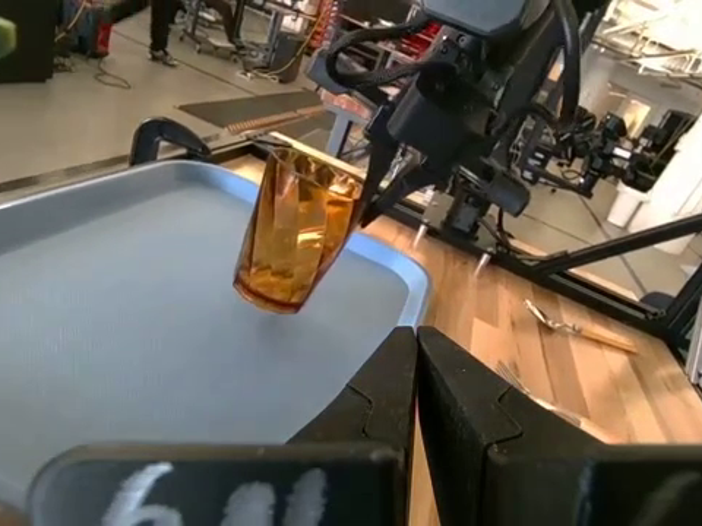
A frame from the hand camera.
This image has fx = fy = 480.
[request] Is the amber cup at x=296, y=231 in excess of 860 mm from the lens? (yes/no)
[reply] No.
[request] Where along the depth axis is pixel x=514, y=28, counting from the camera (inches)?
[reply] 10.6 in.
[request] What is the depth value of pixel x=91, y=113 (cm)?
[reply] 304.1 cm.
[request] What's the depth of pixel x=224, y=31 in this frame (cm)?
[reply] 571.6 cm.
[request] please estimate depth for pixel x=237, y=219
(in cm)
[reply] 56.1 cm.
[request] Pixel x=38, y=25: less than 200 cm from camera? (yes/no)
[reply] No.
